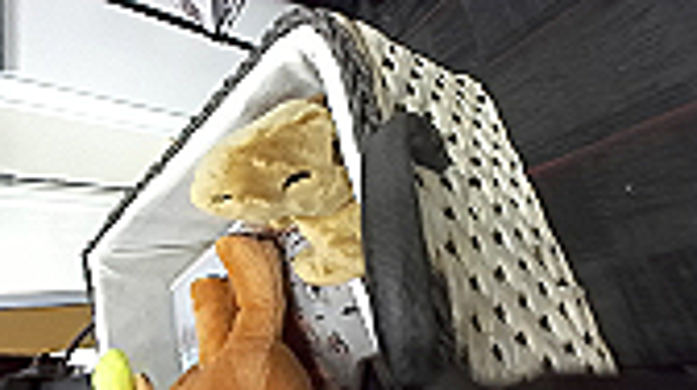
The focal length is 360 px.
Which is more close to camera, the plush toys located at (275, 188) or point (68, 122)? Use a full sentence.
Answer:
Between the plush toys located at (275, 188) and point (68, 122), the lens is nearest to the plush toys located at (275, 188).
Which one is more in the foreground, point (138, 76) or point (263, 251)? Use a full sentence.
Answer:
Out of point (138, 76) and point (263, 251), closest to the camera is point (263, 251).
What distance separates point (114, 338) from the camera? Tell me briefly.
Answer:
The distance between the lens and point (114, 338) is 34.9 cm.
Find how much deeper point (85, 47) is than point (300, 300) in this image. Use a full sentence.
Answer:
Seen from the camera, point (85, 47) lies further off than point (300, 300) by about 54.1 cm.
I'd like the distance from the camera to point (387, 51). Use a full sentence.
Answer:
From the viewpoint of this photo, point (387, 51) is 18.9 cm away.
